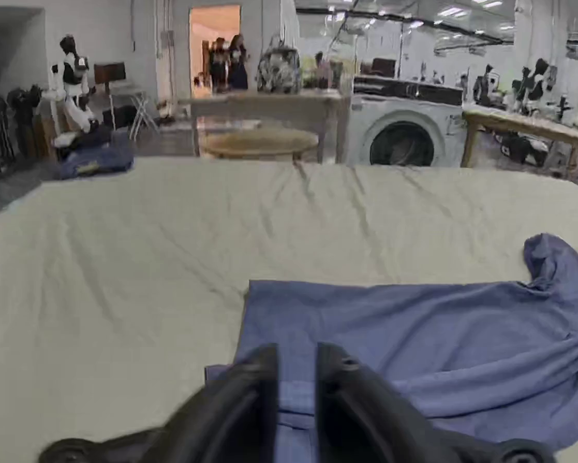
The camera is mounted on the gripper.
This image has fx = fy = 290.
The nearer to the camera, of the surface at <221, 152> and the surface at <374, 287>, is the surface at <374, 287>.
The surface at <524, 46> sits 4.07 m from the camera.
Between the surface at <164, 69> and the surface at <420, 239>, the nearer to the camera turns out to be the surface at <420, 239>.
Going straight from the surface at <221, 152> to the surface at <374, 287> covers 1.35 m.
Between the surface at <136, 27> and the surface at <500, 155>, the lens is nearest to the surface at <500, 155>.
